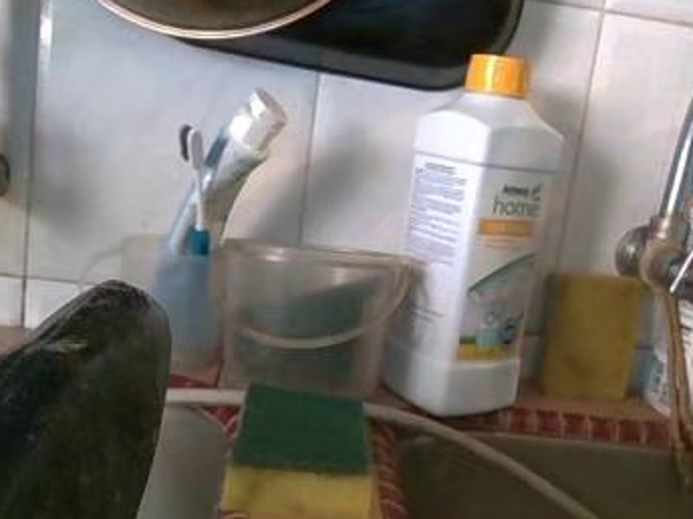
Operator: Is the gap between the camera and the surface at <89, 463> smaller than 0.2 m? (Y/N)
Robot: Y
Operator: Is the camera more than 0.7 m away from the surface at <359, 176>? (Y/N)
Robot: N
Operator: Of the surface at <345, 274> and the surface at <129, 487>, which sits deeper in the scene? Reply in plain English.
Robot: the surface at <345, 274>
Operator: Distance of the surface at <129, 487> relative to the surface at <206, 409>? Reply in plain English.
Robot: Around 0.422 m, point to point.
